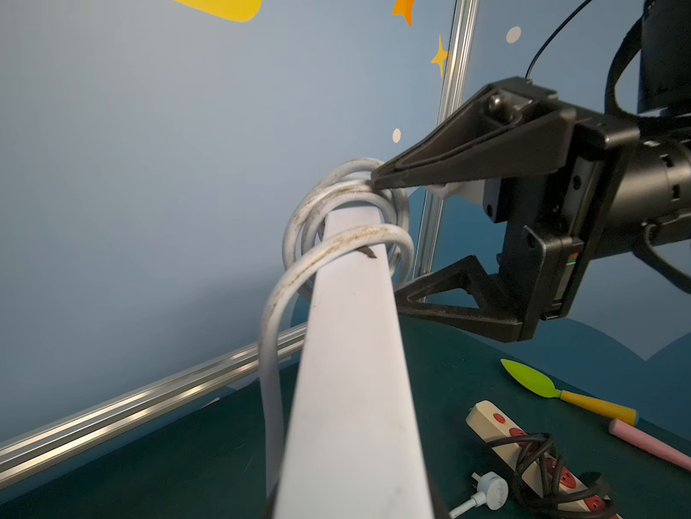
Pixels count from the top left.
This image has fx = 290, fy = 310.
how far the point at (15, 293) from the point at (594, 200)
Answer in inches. 18
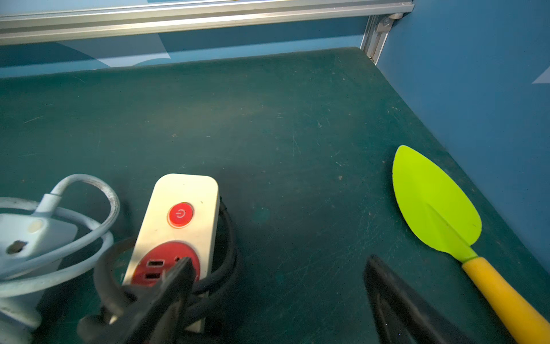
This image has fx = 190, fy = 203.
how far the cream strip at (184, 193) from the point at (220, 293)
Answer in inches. 3
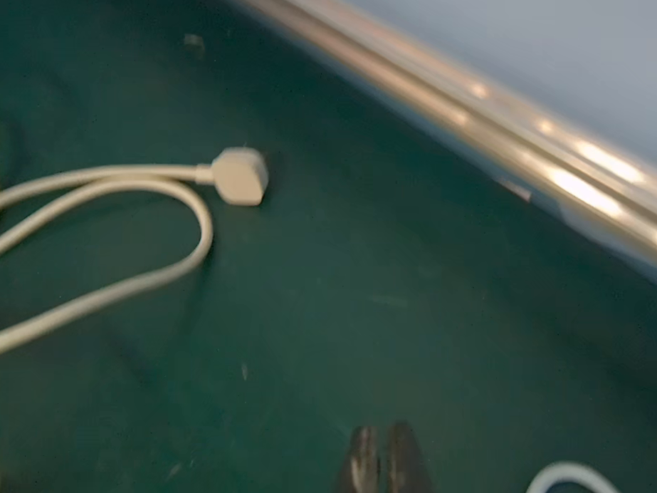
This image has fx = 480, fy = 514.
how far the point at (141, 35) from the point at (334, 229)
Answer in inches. 12
